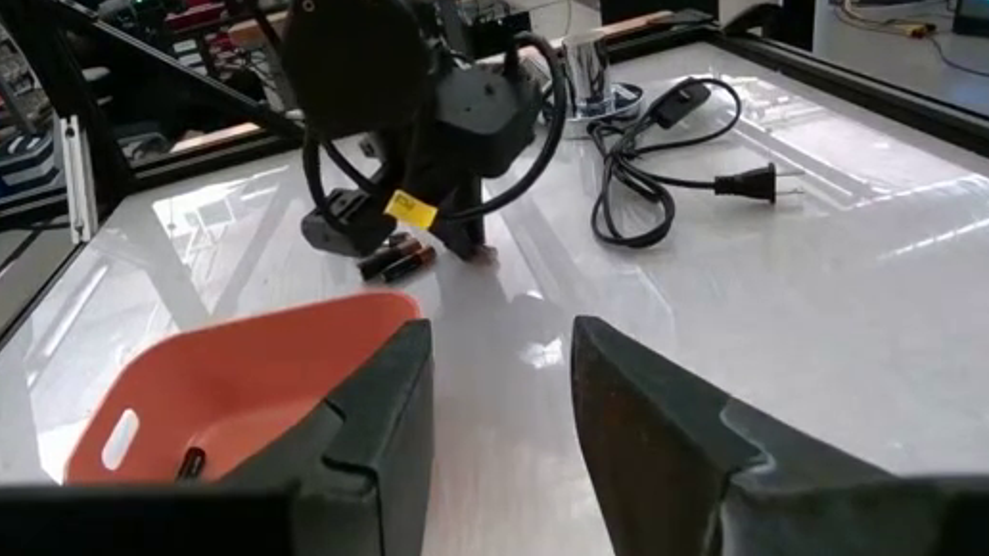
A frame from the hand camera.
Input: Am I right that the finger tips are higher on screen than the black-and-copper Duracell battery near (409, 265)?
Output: No.
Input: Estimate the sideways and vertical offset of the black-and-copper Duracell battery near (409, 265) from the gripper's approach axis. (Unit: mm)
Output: It's 38 mm to the left and 107 mm down.
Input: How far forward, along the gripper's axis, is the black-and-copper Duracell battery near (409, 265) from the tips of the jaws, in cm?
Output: It's 31 cm.
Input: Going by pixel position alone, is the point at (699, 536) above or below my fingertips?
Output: The point at (699, 536) appears below the fingertips in the picture.
